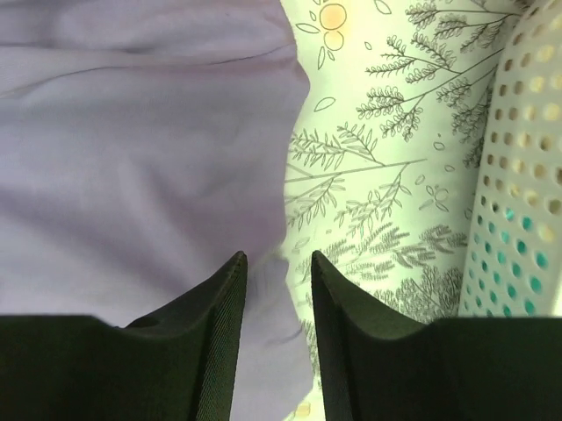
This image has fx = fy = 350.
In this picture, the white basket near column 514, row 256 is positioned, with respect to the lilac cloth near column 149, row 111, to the right.
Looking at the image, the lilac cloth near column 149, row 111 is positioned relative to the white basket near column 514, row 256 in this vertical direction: up.
